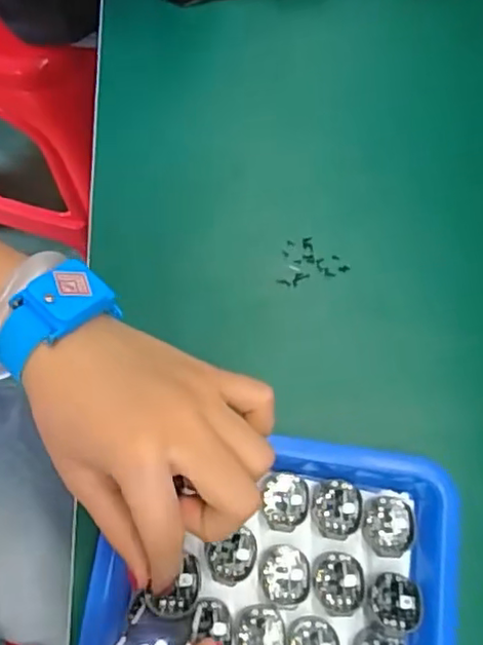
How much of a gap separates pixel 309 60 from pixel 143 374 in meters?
0.26

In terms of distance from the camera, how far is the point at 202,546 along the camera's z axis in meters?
0.33

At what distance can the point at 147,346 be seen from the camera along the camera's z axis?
28.1cm

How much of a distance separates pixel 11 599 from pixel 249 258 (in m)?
0.28

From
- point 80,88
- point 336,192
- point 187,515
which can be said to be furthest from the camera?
point 80,88

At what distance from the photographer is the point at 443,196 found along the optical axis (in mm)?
394

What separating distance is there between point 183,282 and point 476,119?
0.22 metres

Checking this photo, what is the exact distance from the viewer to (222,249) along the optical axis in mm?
382

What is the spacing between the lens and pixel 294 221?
15.05 inches

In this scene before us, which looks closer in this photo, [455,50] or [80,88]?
[455,50]

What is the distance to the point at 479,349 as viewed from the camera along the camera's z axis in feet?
1.23

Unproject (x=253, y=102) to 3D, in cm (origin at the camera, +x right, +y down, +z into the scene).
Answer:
(0.7, -14.6, 40.6)

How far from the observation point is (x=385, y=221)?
0.39 m

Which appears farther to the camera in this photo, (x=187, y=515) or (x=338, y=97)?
(x=338, y=97)

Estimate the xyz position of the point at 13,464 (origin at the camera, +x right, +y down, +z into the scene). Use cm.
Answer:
(-15.6, 9.6, 42.6)

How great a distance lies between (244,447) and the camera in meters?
0.26

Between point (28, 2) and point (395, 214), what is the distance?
1.507ft

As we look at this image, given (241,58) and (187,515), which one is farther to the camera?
(241,58)

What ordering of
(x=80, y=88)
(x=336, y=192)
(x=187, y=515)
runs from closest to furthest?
(x=187, y=515) < (x=336, y=192) < (x=80, y=88)

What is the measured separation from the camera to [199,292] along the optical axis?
377 millimetres

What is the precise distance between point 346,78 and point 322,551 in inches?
11.41

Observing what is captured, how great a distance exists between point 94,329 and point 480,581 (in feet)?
0.82

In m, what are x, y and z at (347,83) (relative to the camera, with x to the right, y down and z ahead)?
(0.069, -0.159, 0.408)
